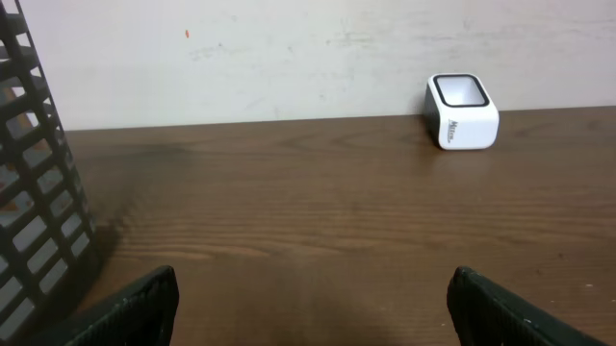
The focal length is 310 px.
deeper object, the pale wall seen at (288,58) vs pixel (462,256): The pale wall seen at (288,58).
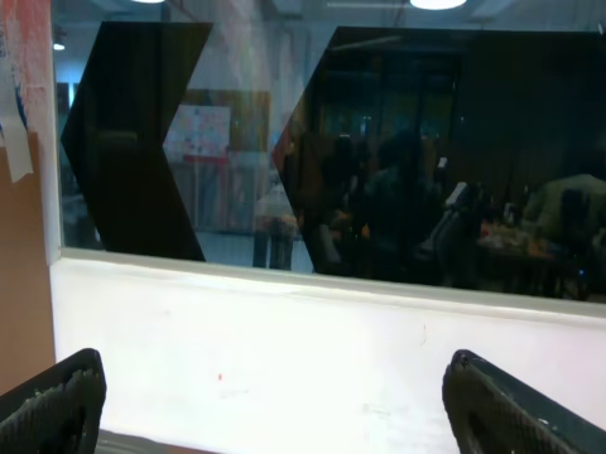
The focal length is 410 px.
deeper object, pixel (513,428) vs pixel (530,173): Pixel (530,173).
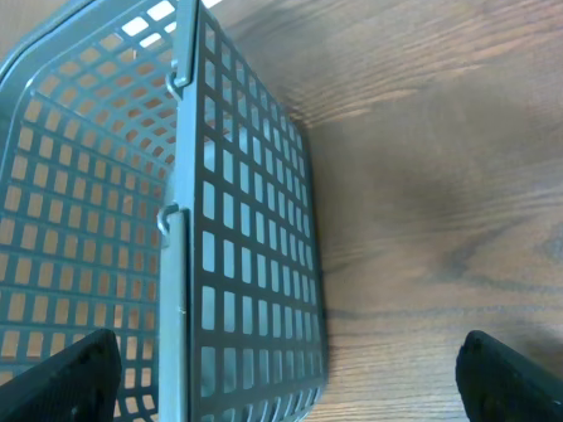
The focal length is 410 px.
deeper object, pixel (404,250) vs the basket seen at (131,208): The basket seen at (131,208).
